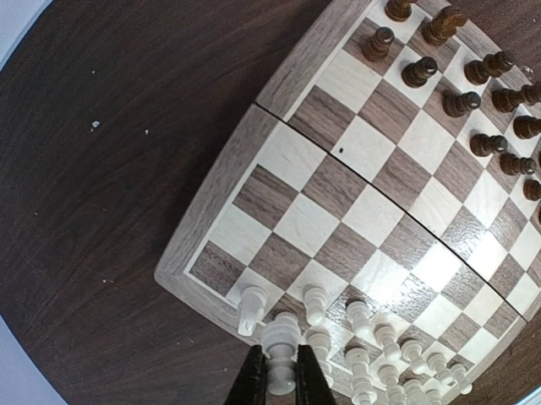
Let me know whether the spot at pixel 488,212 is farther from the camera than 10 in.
No
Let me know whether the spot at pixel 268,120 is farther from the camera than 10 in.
No
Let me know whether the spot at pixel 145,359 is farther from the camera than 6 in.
Yes
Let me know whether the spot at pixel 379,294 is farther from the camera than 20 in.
No
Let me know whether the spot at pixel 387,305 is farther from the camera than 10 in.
No
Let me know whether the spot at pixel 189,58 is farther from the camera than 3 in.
Yes
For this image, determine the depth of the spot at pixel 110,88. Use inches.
7.6 in
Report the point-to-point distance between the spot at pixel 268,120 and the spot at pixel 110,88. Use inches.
5.7 in
